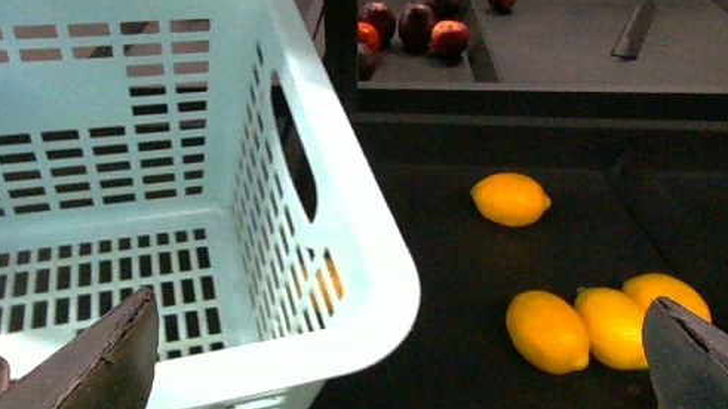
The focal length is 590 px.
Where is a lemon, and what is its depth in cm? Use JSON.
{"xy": [547, 331], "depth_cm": 51.0}
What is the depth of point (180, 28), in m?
0.392
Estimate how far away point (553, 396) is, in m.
0.502
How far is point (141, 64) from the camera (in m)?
0.375
